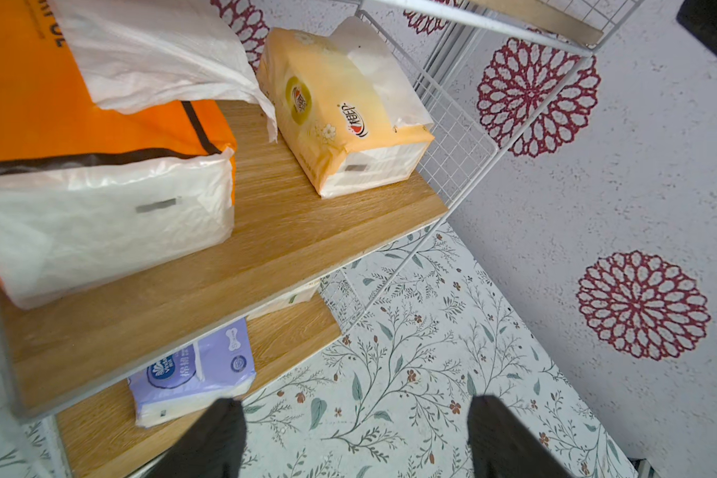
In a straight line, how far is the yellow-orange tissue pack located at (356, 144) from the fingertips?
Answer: About 16 centimeters
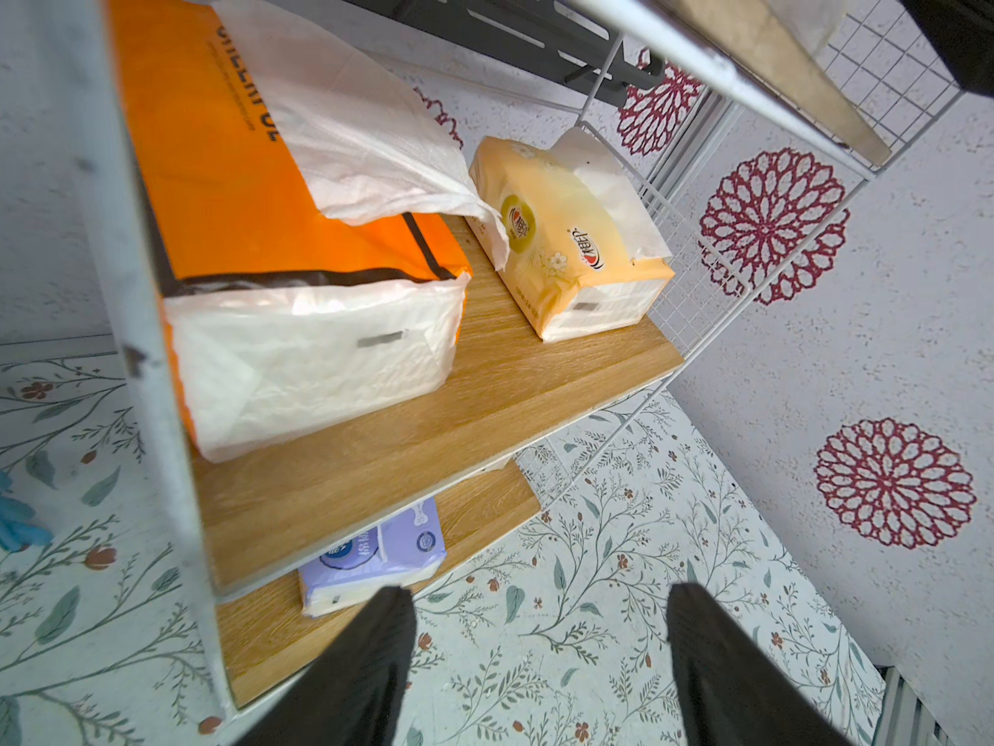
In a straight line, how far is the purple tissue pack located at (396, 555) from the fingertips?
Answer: About 26 centimeters
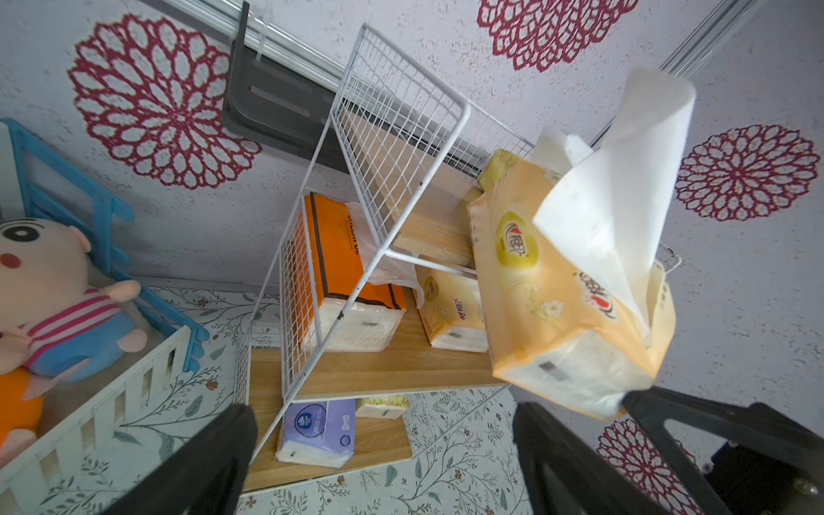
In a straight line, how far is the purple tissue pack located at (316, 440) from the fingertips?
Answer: About 37 centimeters
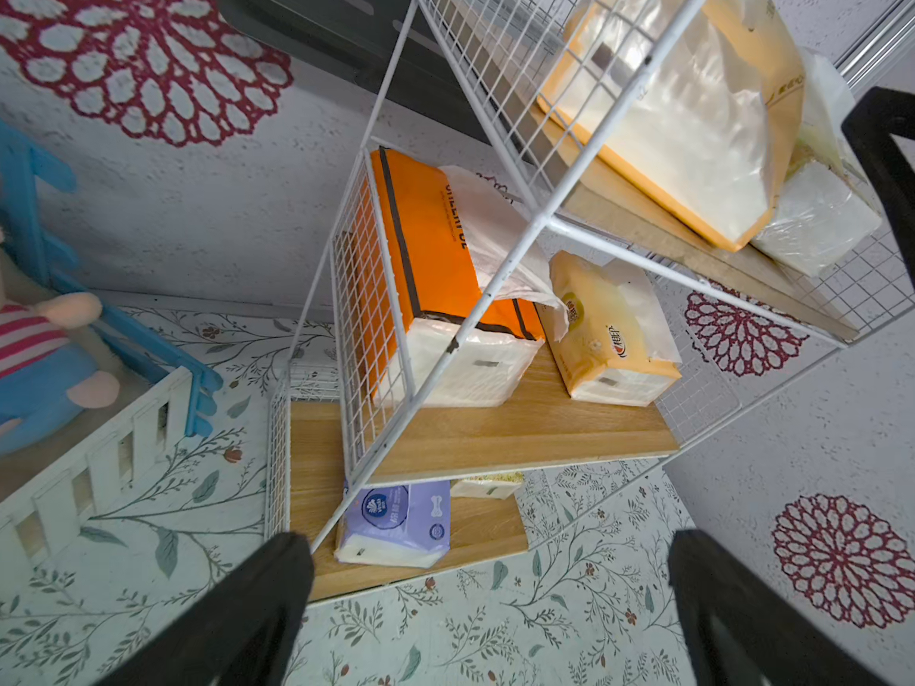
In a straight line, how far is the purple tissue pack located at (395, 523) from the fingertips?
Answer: About 32 centimeters
